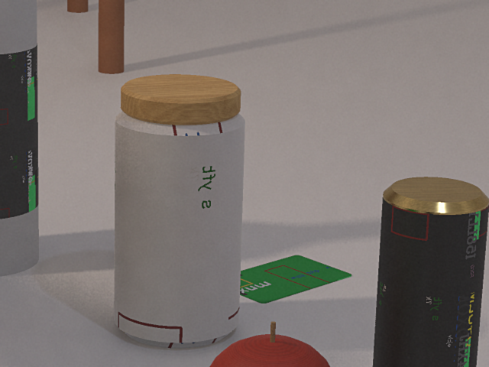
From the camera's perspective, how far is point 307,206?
3.823 ft

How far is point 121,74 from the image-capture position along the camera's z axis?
1.609 m

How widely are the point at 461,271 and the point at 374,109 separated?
2.509 feet

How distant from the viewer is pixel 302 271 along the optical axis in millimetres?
1019

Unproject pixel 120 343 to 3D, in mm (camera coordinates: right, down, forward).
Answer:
(-74, 95, 888)

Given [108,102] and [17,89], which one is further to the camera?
[108,102]

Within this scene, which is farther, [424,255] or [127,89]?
[127,89]

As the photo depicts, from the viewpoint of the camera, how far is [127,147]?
85.7 cm

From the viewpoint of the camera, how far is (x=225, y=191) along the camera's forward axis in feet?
2.831

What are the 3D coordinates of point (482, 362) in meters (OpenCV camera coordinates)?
(0.140, 0.105, 0.878)

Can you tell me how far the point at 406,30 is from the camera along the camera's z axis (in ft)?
6.293

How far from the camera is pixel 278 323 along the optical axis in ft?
3.040

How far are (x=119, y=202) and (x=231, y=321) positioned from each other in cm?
9.9

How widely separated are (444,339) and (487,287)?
10.58 inches

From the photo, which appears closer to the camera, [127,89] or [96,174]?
[127,89]

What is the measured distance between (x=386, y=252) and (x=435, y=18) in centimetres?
130.4

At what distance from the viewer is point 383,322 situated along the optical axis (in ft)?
2.469
